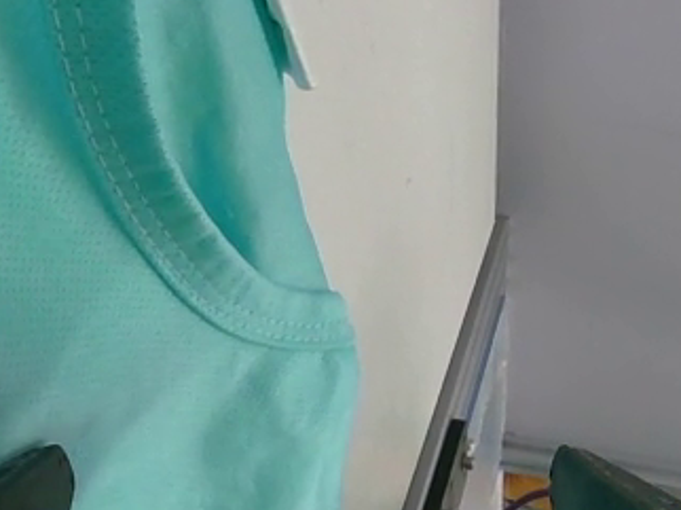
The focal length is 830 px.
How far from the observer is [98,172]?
14.7 centimetres

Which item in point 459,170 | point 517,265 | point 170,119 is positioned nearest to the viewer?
point 170,119

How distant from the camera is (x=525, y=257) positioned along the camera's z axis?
0.732 m

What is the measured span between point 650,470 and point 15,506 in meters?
0.828

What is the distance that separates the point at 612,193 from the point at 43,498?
59.9 centimetres

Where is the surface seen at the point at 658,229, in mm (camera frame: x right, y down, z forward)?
(252, -19, 674)

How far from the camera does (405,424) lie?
0.441 m

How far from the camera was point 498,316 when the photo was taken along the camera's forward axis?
709 millimetres

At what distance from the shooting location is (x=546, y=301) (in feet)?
2.486

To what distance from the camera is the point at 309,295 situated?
21.5 centimetres

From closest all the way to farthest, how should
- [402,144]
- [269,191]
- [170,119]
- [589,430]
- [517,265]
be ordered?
[170,119] < [269,191] < [402,144] < [517,265] < [589,430]

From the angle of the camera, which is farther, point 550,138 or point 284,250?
point 550,138

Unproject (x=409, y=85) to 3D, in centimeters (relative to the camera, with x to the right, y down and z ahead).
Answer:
(2.9, -7.1, 36.7)

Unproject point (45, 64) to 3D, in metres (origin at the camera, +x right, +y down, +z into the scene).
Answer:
(-0.047, -0.030, 0.135)

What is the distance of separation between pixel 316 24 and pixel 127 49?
119 millimetres

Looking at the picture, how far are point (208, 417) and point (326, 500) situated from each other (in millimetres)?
78

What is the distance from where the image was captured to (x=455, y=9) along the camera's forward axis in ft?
1.450

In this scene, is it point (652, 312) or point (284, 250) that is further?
point (652, 312)

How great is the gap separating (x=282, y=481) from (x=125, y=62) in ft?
0.417

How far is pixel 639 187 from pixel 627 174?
0.62 inches

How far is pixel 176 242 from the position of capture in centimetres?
16.6

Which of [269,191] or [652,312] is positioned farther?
[652,312]

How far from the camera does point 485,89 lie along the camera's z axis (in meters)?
0.570
